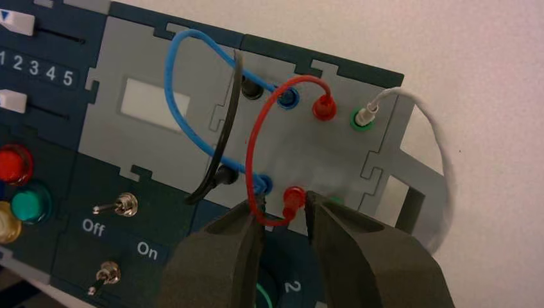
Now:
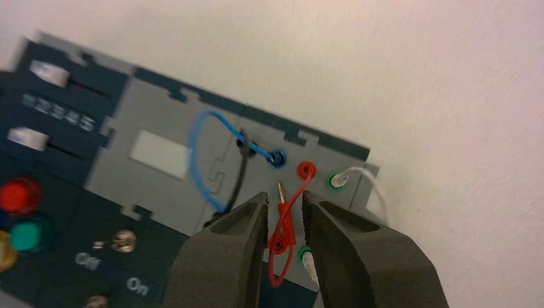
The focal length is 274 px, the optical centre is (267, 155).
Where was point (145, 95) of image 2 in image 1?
[125, 36]
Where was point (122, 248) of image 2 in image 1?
[126, 212]
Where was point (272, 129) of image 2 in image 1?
[279, 61]
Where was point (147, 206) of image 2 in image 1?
[147, 166]
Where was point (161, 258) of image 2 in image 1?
[168, 220]
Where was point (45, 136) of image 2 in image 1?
[22, 95]
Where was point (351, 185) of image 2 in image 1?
[380, 122]
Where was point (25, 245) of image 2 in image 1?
[28, 214]
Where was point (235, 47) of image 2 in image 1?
out of view
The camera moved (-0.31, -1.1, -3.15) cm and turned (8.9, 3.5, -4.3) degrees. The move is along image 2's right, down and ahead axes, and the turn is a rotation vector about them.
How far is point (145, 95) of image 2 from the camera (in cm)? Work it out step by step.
Match in image 1: (125, 36)
Lens distortion: small
Without the rotation = (125, 36) rotated by (-8.9, -3.5, 4.3) degrees = (120, 70)
Parallax in x = 120 − 145 = -25 px
Pixels from centre = 120 − 267 = -147 px
Depth = (focal length × move right − pixels from centre × move ahead) ÷ parallax = (274 × (-0.31) − (-147) × (-3.15)) ÷ (-25) = (-84.94 − 463.05) ÷ (-25) = -547.99 ÷ (-25) = 21.9 cm
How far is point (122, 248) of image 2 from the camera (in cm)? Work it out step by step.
Match in image 1: (126, 212)
Lens distortion: small
Without the rotation = (126, 212) rotated by (-8.9, -3.5, 4.3) degrees = (91, 249)
Parallax in x = 91 − 122 = -31 px
Pixels from centre = 91 − 267 = -176 px
Depth = (focal length × move right − pixels from centre × move ahead) ÷ parallax = (274 × (-0.31) − (-176) × (-3.15)) ÷ (-31) = (-84.94 − 554.4) ÷ (-31) = -639.34 ÷ (-31) = 20.6 cm
